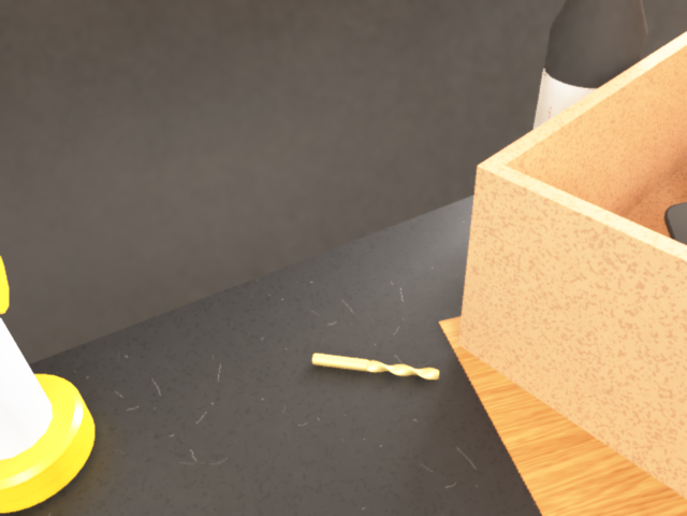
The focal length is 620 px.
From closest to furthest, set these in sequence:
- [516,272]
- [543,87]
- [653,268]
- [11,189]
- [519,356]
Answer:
[653,268]
[516,272]
[519,356]
[543,87]
[11,189]

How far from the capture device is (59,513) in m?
0.414

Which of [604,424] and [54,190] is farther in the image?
[54,190]

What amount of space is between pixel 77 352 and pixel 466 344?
1.056 feet

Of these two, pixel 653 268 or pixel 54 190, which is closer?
pixel 653 268

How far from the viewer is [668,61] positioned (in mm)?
508

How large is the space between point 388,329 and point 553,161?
0.619ft

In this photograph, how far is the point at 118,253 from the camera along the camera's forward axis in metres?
0.823

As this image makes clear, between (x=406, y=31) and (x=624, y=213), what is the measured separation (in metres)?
0.398

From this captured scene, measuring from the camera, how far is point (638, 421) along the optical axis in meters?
0.398

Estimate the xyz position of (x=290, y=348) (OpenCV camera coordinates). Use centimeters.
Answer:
(-4.4, 7.5, 51.3)

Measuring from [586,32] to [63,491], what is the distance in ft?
1.688

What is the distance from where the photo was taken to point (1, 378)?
377 millimetres

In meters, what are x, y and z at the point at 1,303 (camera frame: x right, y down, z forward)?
(-0.192, 0.026, 0.349)

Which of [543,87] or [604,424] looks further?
[543,87]

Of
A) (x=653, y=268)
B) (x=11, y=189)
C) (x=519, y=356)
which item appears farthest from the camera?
(x=11, y=189)

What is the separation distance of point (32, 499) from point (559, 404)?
36.7 centimetres

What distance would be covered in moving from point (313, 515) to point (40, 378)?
22.4cm

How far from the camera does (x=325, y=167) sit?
0.908 metres

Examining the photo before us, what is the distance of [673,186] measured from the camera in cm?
65.1

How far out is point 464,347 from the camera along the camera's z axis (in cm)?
50.2

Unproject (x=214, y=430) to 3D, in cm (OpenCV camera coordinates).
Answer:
(-9.5, 12.6, 45.7)

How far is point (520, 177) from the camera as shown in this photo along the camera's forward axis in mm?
383
